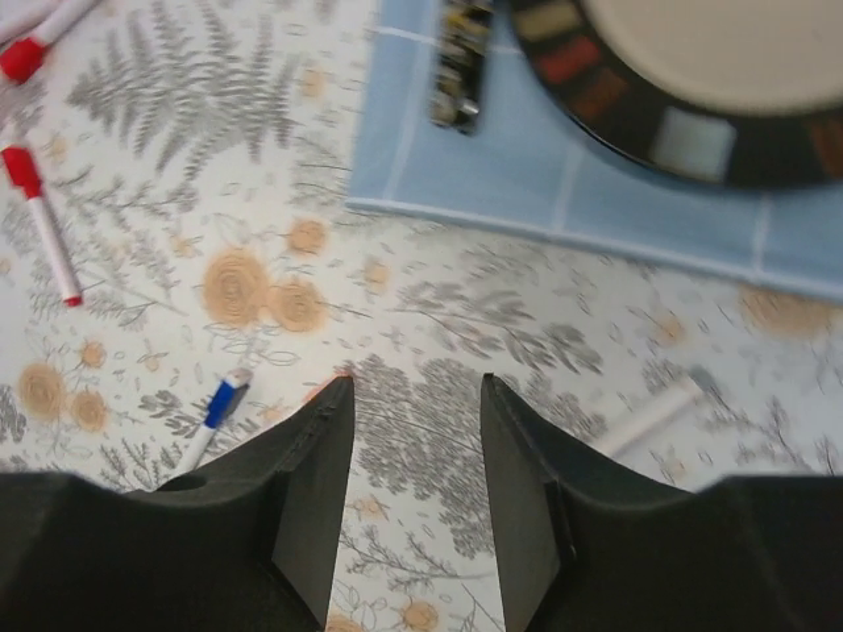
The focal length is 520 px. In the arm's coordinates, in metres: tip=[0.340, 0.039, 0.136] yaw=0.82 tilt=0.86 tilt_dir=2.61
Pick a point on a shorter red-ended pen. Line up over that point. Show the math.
Shorter red-ended pen: at (19, 161)
Going straight down, the gripper lands at: (475, 350)
Error right in the picture ≈ -0.283 m
Error up in the picture ≈ 0.112 m
Picture right, in the arm's axes = (cos(yaw), sin(yaw)) = (cos(0.82), sin(0.82)) = (0.682, 0.731)
Picture up, in the arm's axes = (-sin(yaw), cos(yaw)) = (-0.731, 0.682)
Move = error right · picture right + error up · picture up = -0.283 · (0.682, 0.731) + 0.112 · (-0.731, 0.682) = (-0.275, -0.130) m
Goal = tip + move = (0.340, 0.039) + (-0.275, -0.130) = (0.065, -0.091) m
Distance to move = √((-0.275)² + (-0.130)²) = 0.304 m
Lined up already (within 0.02 m)? 0.304 ≥ 0.02, so no
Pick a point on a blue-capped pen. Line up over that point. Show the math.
Blue-capped pen: at (232, 389)
Going straight down, the gripper lands at: (475, 350)
Error right in the picture ≈ -0.136 m
Error up in the picture ≈ -0.024 m
Picture right, in the arm's axes = (cos(yaw), sin(yaw)) = (cos(0.82), sin(0.82)) = (0.682, 0.731)
Picture up, in the arm's axes = (-sin(yaw), cos(yaw)) = (-0.731, 0.682)
Move = error right · picture right + error up · picture up = -0.136 · (0.682, 0.731) + (-0.024) · (-0.731, 0.682) = (-0.075, -0.116) m
Goal = tip + move = (0.340, 0.039) + (-0.075, -0.116) = (0.265, -0.077) m
Distance to move = √((-0.075)² + (-0.116)²) = 0.138 m
Lined up already (within 0.02 m)? 0.138 ≥ 0.02, so no
